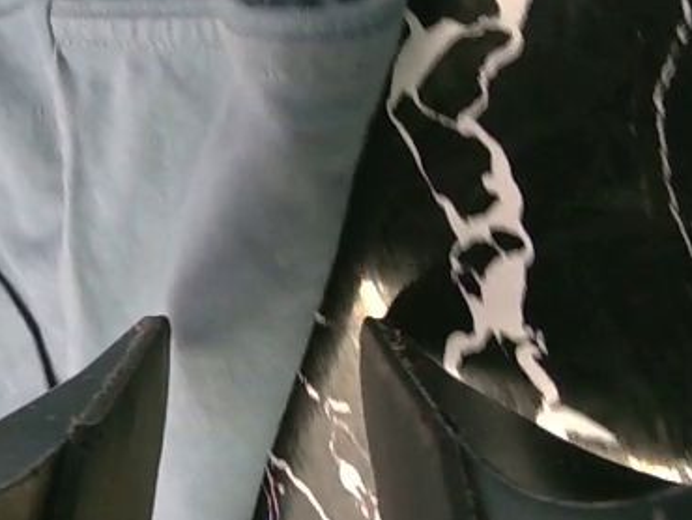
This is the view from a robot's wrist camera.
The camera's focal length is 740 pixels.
(1) How long would a straight line from the spot at pixel (562, 221) to the spot at pixel (79, 148) be, in cm? Number only.
Solution: 11.0
(2) What's the distance to the spot at pixel (174, 115) from the camera position, in cm? Number only.
Solution: 15.2
(3) Estimate how far the spot at pixel (174, 115) lies from the spot at pixel (105, 143) in the physical scene. I need it in cm. Number only.
Solution: 2.3
(4) Depth reading at the spot at pixel (440, 498), in cm? Number only.
Solution: 8.5
(5) How much more remote from the camera is the spot at pixel (79, 148) than the spot at pixel (618, 324), in cm? Number only.
Solution: 4.1
(6) how far between the spot at pixel (442, 15) and the spot at pixel (440, 498)
I need it in cm. Number only.
Solution: 7.9
